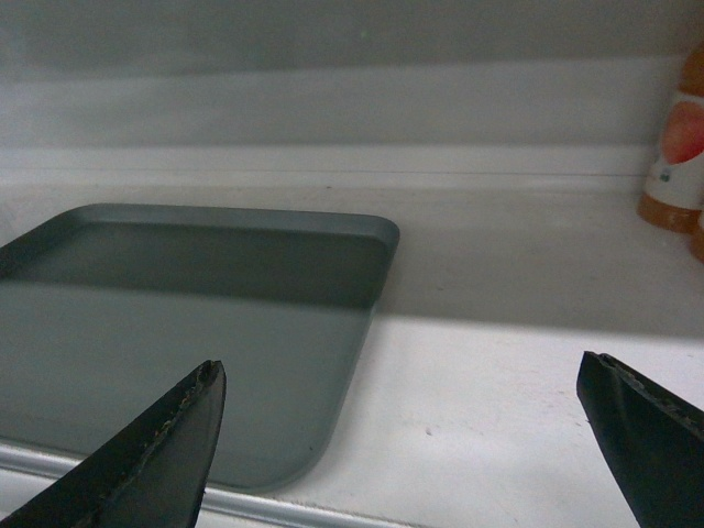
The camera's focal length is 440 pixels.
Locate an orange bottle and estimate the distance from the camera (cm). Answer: (674,153), 34.4 cm
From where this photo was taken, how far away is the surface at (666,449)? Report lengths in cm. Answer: 7.6
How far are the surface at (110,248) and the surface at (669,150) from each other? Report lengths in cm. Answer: 49.7
